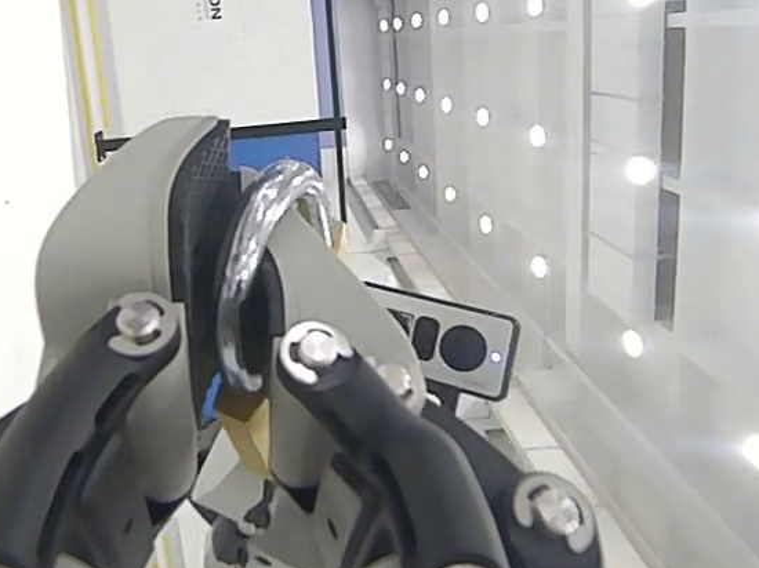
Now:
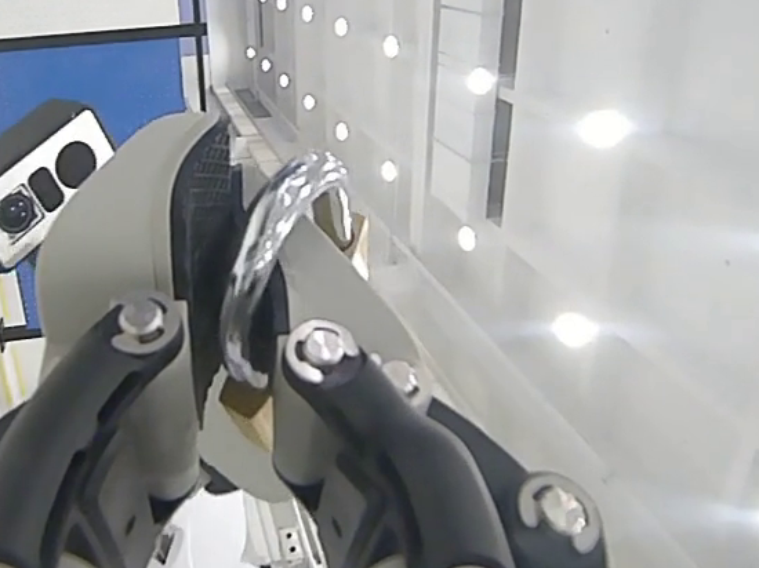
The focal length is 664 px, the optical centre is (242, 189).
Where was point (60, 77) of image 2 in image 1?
hidden
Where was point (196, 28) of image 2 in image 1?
[335, 122]
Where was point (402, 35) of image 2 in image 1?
[549, 124]
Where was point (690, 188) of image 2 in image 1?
out of view
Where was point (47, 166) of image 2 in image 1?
hidden
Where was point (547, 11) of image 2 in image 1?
[713, 95]
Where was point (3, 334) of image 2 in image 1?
hidden
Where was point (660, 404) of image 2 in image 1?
out of view
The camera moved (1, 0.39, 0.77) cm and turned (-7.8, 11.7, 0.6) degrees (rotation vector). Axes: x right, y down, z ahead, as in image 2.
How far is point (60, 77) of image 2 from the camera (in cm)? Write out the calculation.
Same point in image 1: hidden, so can't triangulate
Estimated depth ≈ 297.9 cm
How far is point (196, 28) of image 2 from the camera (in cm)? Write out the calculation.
Same point in image 1: (335, 122)
Lens distortion: small
With the camera's turn undone = (335, 122) rotated by (7.8, -11.7, -0.6) degrees = (198, 29)
Parallax in x = 198 − 196 = 2 px, too small to triangulate
Estimated depth ≈ 295.0 cm
